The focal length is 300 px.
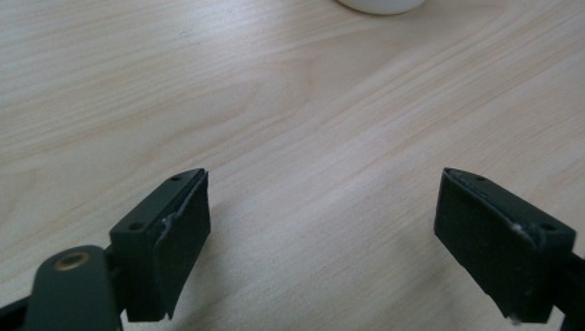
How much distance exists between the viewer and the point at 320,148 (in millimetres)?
129

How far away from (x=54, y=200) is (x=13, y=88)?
0.06 m

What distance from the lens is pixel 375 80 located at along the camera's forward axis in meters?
0.15

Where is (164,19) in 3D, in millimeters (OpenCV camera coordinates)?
(-68, -77, 158)

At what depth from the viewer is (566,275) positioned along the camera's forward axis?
6.0 cm

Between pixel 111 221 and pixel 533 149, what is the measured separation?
0.599ft

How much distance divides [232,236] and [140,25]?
0.403ft

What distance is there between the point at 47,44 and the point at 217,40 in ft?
0.27

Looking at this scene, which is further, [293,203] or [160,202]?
[293,203]

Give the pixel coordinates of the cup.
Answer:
[381,4]

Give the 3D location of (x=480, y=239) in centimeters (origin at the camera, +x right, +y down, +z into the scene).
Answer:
(4.8, 1.9, 7.6)

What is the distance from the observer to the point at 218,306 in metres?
0.10

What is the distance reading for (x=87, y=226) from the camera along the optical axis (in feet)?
0.35

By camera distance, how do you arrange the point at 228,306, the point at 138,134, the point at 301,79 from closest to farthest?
the point at 228,306
the point at 138,134
the point at 301,79

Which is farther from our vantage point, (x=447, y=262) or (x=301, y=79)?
(x=301, y=79)

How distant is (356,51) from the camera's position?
0.16 metres

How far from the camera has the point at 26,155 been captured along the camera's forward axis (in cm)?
11.8

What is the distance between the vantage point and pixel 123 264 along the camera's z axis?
0.06 m
